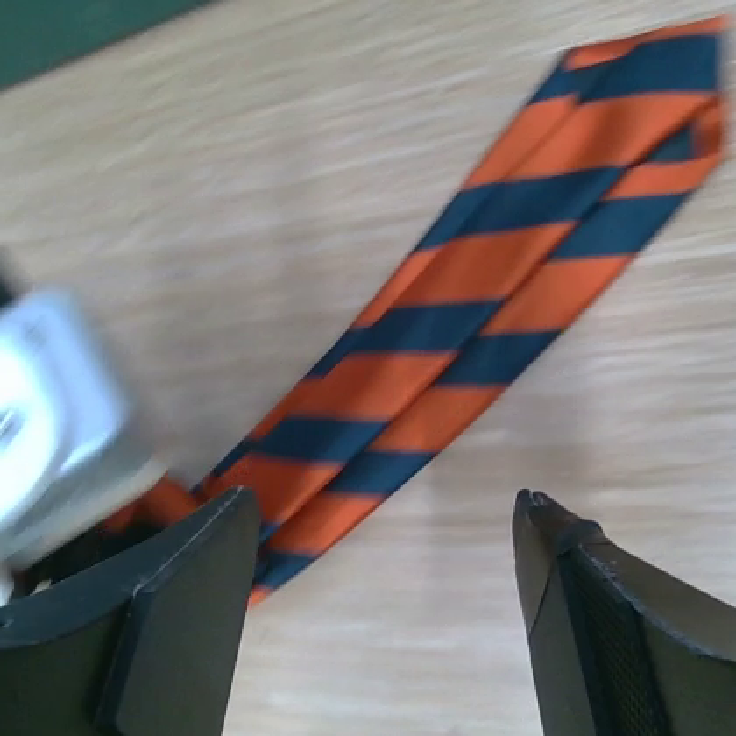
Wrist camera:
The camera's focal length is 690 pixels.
Prompt: Compute the distance from the fingertips to the striped necktie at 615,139. (in meters)
Response: 0.152 metres from the fingertips.

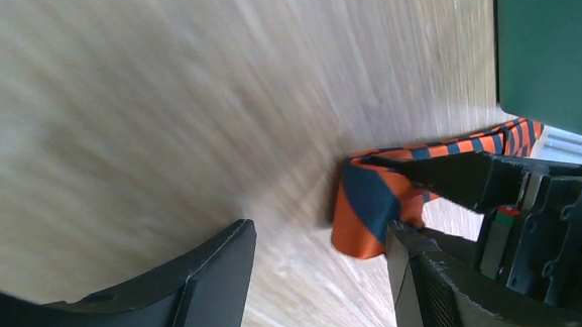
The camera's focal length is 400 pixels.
Prompt: Compute the distance from the fingertips to the fabric at 375,196. (in meters)
Response: 0.035 metres from the fingertips.

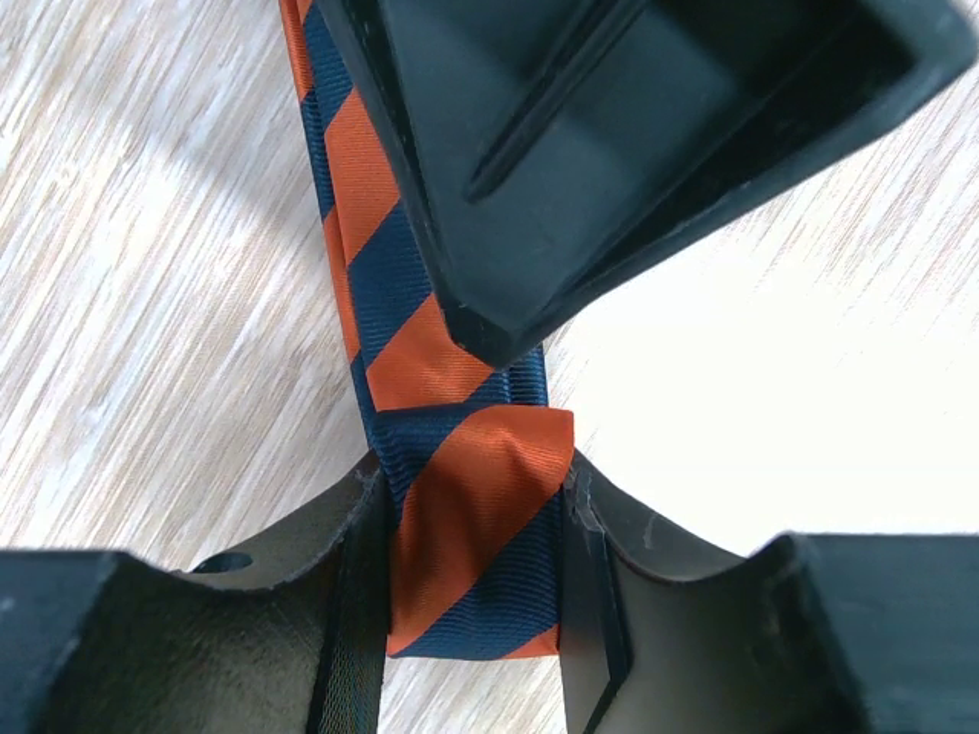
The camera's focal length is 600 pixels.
Prompt: Compute the distance from the fingertips to the fabric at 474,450. (in meters)
Response: 0.035 metres from the fingertips.

